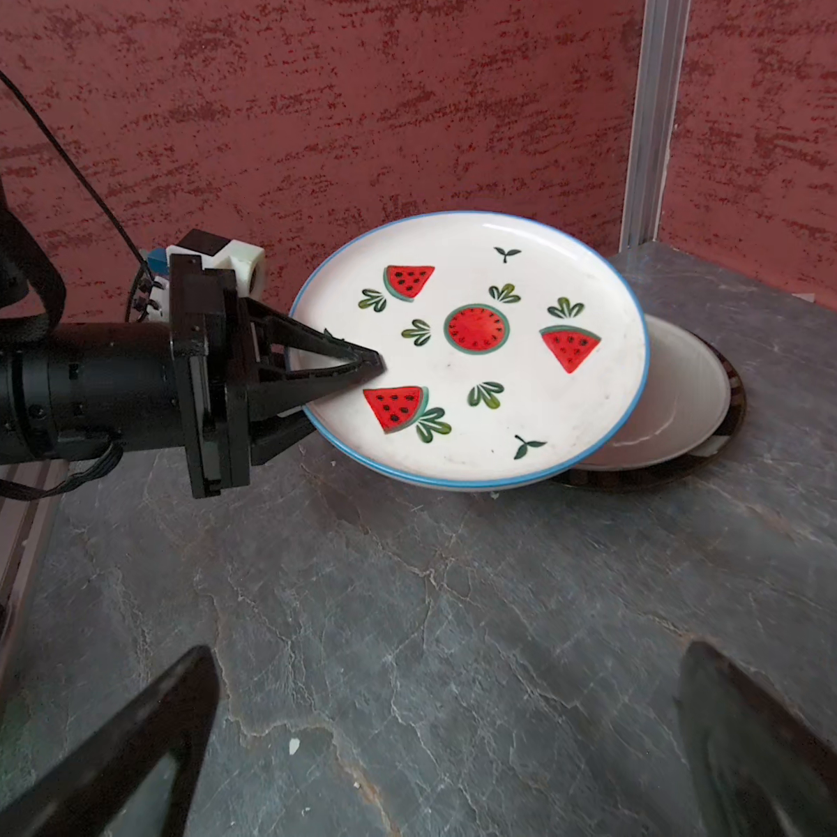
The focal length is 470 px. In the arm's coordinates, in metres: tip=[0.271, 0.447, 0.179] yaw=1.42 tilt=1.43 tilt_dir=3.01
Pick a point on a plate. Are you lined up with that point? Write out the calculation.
Plate: at (501, 318)
Where the gripper would land if it went straight down: below the picture
Gap right in the picture ~ 0.037 m
Gap up in the picture ~ 0.221 m
Picture right, in the arm's axes = (cos(yaw), sin(yaw)) = (cos(1.42), sin(1.42)) = (0.150, 0.989)
Picture up, in the arm's axes = (-sin(yaw), cos(yaw)) = (-0.989, 0.150)
Move = gap right * picture right + gap up * picture up = 0.037 * (0.150, 0.989) + 0.221 * (-0.989, 0.150) = (-0.213, 0.070) m
New position = tip + move = (0.271, 0.447) + (-0.213, 0.070) = (0.058, 0.517) m
Length of the move = sqrt((-0.213)**2 + 0.070**2) = 0.224 m
Lined up (within 0.02 m)? 0.224 >= 0.02, so no
